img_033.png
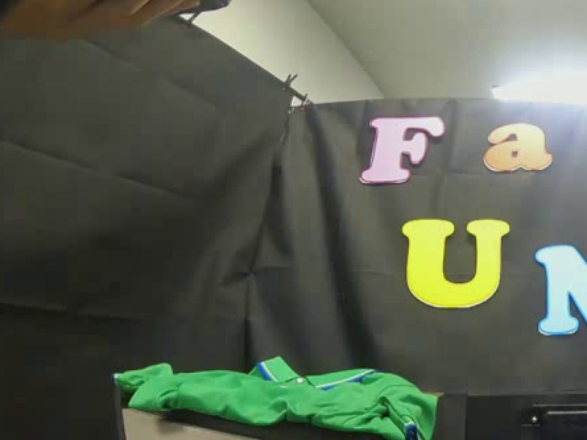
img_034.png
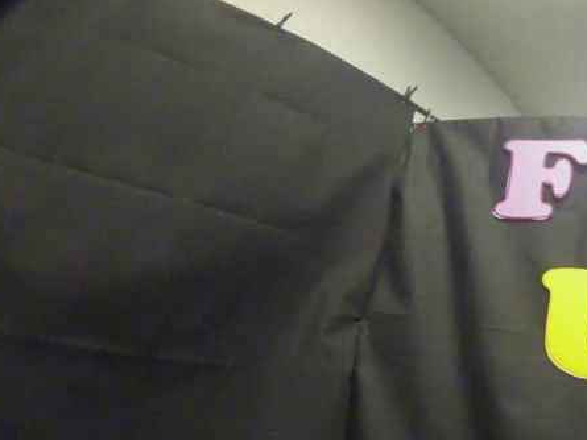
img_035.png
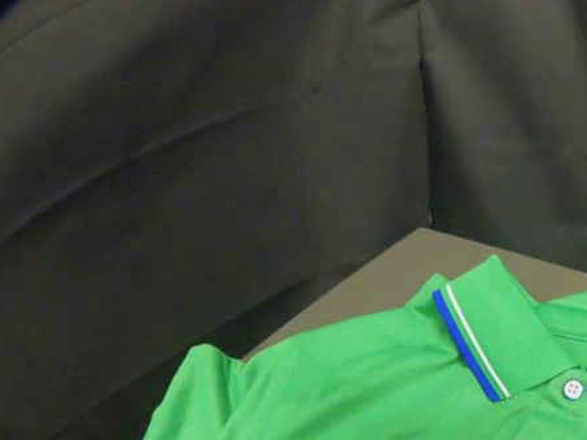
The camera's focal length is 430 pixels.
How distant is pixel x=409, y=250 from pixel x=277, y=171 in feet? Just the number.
1.4
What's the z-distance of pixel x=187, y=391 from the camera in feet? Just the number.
0.8
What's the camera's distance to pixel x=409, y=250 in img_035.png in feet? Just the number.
1.1
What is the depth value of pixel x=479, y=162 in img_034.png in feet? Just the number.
4.0
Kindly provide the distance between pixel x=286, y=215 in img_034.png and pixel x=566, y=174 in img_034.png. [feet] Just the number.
2.6
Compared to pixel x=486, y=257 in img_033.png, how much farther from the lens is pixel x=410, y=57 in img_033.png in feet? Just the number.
4.5
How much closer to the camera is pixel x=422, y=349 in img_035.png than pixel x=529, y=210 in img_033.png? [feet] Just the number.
3.1
